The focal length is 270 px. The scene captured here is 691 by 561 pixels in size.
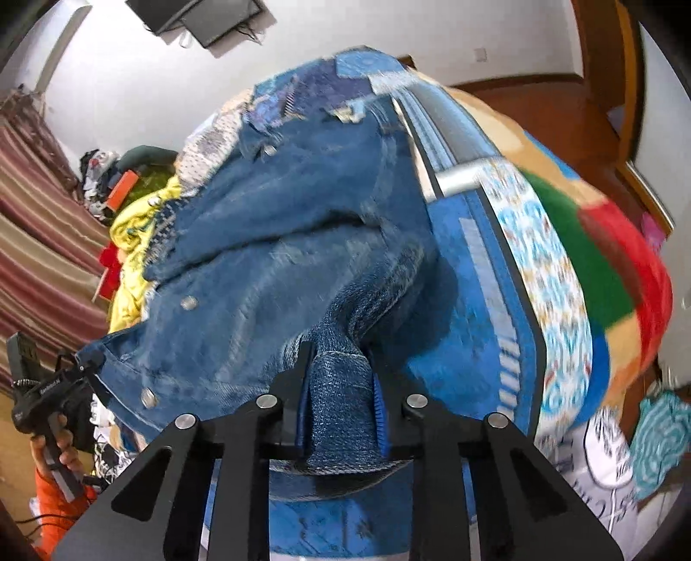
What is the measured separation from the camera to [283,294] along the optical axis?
7.03 inches

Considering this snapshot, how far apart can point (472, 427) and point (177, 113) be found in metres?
1.99

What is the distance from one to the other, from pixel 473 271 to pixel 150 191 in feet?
6.35

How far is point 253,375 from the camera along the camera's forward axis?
0.482 ft

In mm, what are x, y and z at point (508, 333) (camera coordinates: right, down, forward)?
(101, 29, 131)

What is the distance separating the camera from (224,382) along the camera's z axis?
0.15 meters

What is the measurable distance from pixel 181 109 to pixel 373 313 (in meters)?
1.90

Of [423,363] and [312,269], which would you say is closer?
[423,363]

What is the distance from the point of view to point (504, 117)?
0.26 metres

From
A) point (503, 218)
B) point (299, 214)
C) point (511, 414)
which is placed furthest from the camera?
point (299, 214)

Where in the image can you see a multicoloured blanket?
[605,258]

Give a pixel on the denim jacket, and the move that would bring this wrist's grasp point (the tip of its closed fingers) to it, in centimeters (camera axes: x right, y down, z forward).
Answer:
(281, 241), offset (-5.8, -8.1, 13.8)

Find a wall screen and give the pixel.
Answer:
[202,17]

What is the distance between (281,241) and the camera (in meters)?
0.27

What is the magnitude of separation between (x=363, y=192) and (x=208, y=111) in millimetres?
1701

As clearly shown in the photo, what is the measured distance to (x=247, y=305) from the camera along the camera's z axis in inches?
7.07

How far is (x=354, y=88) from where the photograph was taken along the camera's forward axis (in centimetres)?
53.1

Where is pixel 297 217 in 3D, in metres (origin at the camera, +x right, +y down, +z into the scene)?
(-0.040, -0.068, 0.263)

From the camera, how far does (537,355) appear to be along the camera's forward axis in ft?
0.38
